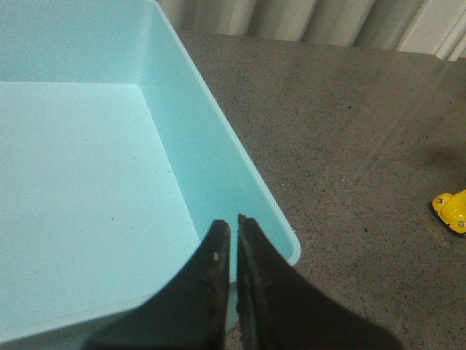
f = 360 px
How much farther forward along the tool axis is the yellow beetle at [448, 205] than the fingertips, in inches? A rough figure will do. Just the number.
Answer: 10
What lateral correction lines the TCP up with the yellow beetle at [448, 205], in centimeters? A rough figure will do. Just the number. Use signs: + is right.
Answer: +24
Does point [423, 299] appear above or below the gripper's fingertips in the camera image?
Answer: below
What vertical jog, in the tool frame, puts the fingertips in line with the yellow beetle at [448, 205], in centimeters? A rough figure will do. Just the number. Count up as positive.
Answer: -11
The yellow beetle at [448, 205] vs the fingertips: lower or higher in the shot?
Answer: higher
